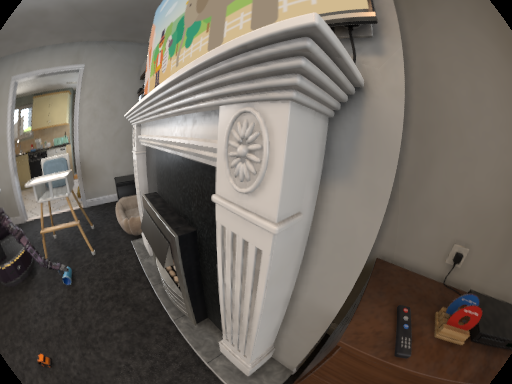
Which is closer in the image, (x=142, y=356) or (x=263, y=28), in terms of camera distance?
(x=263, y=28)

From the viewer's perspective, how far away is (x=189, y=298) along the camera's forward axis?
27.40 inches

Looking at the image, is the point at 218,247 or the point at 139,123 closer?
the point at 218,247

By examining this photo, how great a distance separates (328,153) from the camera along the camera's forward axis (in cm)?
34.6

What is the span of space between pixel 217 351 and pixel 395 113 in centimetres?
110.1

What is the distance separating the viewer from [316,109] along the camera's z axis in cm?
26.4

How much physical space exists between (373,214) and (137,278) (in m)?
1.464

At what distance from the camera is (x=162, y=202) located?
0.840 meters

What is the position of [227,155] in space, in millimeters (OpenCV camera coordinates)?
(-53, -68, 331)

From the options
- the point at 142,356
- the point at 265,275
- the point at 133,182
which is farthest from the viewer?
the point at 133,182

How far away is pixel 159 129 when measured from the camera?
0.695m

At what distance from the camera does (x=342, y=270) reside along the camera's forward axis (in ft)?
1.184

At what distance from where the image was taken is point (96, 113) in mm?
1663

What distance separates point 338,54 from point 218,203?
335 mm

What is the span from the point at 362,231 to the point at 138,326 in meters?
1.196

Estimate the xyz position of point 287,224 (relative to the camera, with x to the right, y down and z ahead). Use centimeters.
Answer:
(5.2, 5.3, 29.3)

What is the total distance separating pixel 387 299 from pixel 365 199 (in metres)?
0.365

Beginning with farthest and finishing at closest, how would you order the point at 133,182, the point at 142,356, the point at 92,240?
the point at 133,182 > the point at 92,240 > the point at 142,356

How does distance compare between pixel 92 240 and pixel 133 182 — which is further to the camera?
pixel 133 182

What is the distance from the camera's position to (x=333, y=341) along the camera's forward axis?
44.0cm

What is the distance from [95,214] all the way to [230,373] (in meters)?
2.410

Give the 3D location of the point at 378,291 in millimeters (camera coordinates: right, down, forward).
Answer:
(380, 308, 416)

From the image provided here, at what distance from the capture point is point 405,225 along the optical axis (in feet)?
1.673
